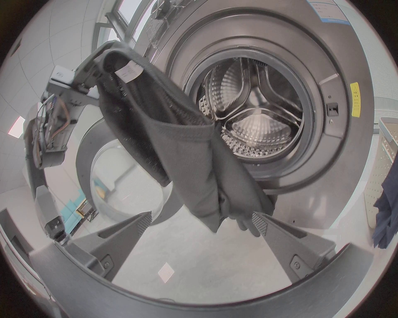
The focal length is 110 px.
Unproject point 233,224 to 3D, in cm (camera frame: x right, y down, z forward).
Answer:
(17.3, 33.5, 48.0)

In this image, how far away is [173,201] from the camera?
39.5 centimetres

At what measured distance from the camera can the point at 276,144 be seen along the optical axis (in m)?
0.42

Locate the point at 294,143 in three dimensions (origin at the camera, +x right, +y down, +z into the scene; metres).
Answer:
(0.240, -0.039, 0.215)

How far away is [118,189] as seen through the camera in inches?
12.34

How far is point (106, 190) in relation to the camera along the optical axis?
29.8cm

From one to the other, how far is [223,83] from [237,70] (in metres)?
0.10

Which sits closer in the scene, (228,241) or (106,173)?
(106,173)

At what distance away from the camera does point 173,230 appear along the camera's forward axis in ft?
2.02

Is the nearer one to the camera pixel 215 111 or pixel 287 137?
pixel 287 137

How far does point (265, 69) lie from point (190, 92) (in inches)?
12.60

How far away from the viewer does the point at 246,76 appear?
34.4 centimetres

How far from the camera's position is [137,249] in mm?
576

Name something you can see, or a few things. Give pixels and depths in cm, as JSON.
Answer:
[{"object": "drum", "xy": [253, 111], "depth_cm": 43.3}]

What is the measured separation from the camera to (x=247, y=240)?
1.234ft

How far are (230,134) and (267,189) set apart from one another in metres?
0.38

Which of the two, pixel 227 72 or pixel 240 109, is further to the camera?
pixel 240 109

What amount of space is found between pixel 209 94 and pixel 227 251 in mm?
765
